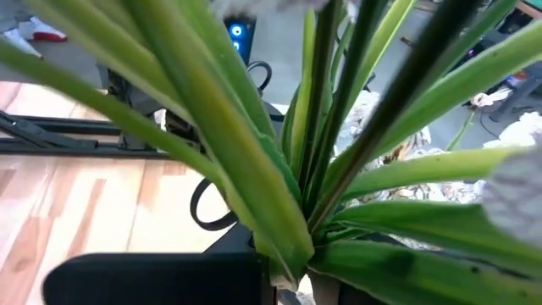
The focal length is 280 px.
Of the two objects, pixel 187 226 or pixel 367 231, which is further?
pixel 187 226

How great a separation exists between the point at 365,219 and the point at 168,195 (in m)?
0.443

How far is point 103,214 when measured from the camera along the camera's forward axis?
1.367ft

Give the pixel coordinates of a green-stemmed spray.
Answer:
(322, 169)

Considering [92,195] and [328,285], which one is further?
[92,195]

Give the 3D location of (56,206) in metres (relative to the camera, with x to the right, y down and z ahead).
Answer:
(-0.321, 0.085, 0.410)

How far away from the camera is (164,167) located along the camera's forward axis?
0.502 m

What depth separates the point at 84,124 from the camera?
50.0 centimetres

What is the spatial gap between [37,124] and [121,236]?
0.262 m

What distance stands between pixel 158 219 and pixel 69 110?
0.983 ft

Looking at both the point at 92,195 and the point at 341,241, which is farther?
the point at 92,195

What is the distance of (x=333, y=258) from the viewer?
6.7cm

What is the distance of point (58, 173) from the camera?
0.446 m

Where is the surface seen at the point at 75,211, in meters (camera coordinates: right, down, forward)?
(-0.293, 0.093, 0.411)

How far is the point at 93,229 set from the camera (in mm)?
399

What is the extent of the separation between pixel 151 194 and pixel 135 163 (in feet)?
0.247

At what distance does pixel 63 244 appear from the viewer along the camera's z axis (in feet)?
1.235

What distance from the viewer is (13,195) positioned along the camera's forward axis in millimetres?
406
